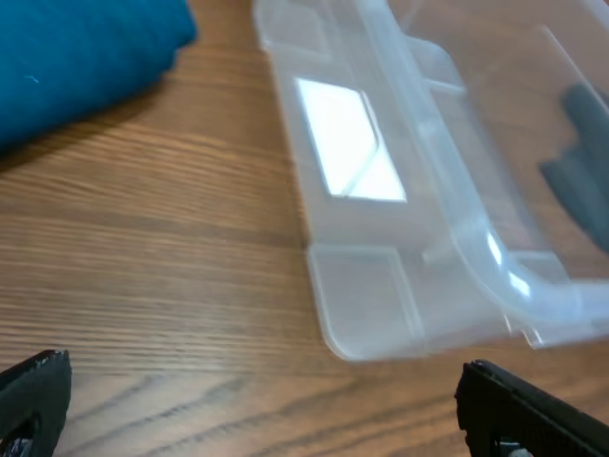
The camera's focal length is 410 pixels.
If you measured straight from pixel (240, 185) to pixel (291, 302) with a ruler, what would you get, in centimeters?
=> Just about 8.7 cm.
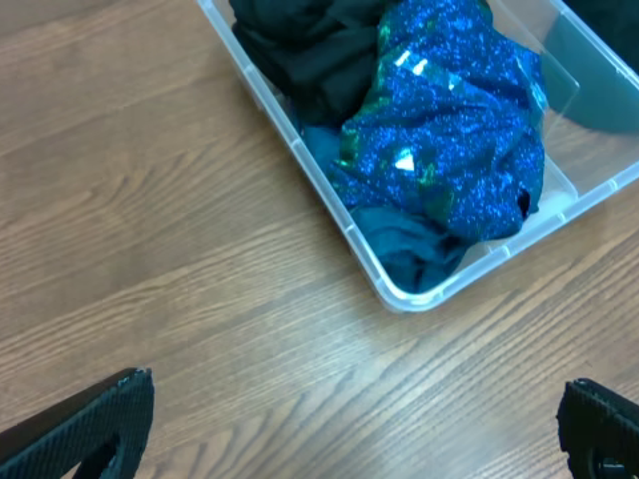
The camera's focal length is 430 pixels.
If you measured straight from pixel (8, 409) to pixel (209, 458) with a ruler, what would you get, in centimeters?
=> Just about 18.7 cm.
